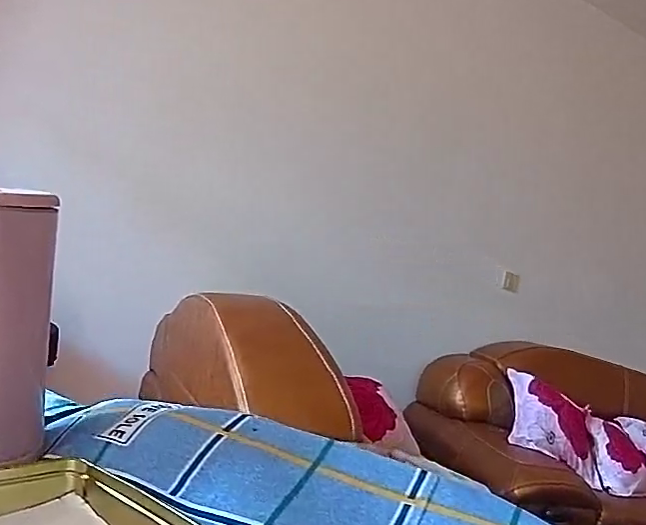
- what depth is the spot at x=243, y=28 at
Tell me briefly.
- The z-distance from the camera to the spot at x=243, y=28 is 2.55 meters.
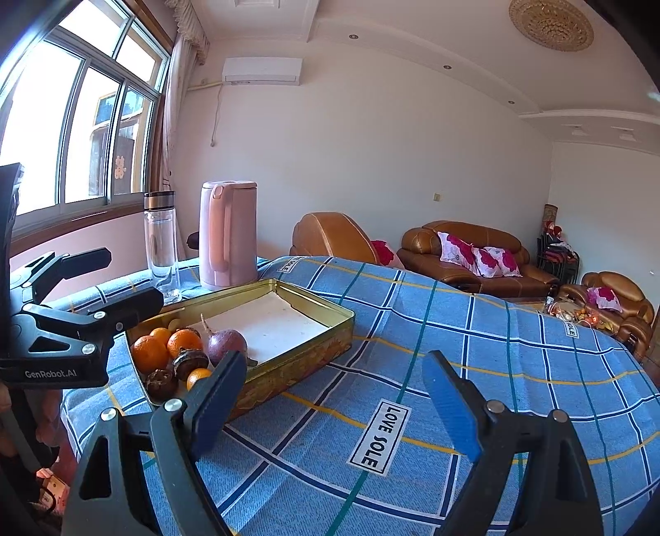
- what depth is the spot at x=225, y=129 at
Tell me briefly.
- The z-distance from the camera to the spot at x=225, y=129 is 2.03 meters.
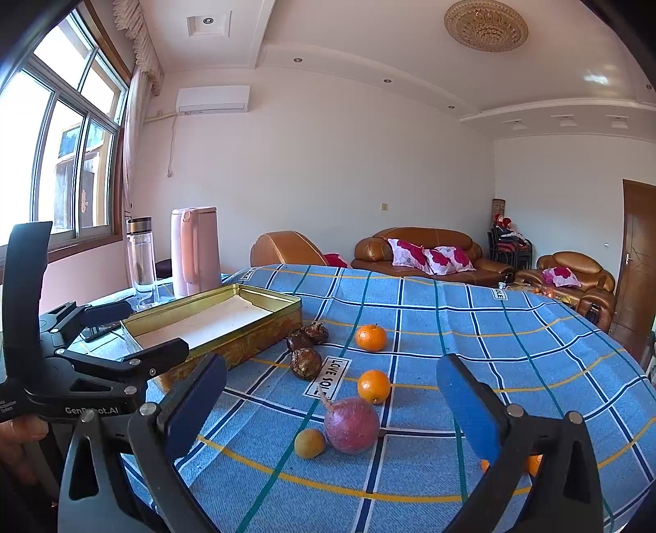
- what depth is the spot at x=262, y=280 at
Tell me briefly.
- The z-distance from the camera to the spot at x=262, y=280 is 0.61 meters.
